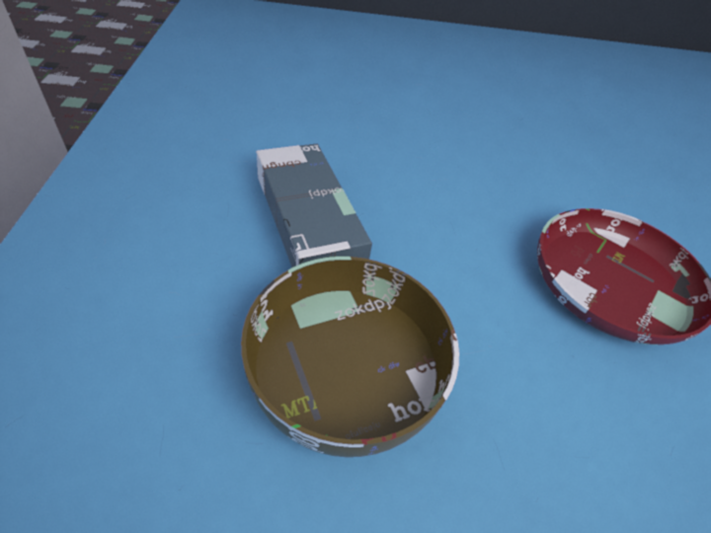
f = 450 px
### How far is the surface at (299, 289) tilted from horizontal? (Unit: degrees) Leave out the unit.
79

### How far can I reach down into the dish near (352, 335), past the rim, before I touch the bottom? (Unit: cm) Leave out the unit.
3

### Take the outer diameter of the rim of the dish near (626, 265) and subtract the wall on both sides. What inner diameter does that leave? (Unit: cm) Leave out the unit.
12

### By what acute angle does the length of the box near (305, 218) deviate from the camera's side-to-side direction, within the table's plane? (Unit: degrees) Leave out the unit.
69

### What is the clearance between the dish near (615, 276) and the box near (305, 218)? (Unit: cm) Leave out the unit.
12

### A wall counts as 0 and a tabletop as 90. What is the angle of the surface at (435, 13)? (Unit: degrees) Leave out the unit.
0

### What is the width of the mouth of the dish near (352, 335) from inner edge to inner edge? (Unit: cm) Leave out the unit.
11

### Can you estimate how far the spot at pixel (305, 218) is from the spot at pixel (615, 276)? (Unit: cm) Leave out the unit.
23

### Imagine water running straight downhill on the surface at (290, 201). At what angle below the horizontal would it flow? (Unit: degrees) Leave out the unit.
0

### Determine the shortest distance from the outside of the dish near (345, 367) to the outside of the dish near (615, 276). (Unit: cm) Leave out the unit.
9

